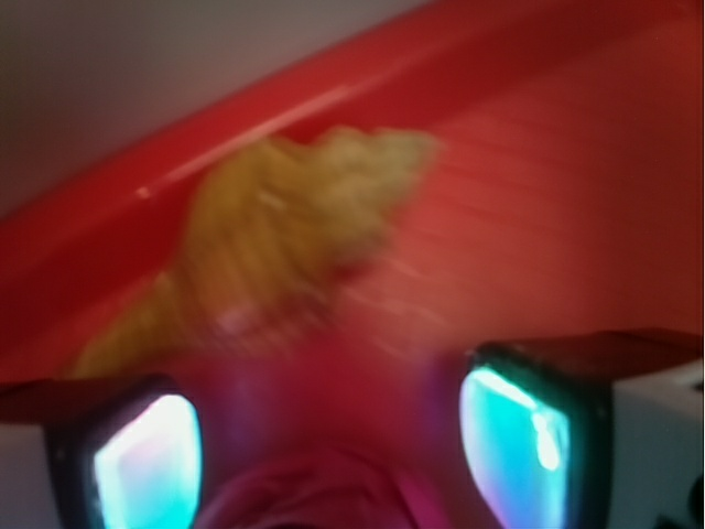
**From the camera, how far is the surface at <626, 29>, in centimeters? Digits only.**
10.1

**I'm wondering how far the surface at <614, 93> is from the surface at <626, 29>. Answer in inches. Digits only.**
1.0

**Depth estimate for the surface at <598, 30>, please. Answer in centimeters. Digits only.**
10.1

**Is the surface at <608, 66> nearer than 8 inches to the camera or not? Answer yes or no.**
yes

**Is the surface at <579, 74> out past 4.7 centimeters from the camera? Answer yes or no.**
yes

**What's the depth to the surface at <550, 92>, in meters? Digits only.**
0.099

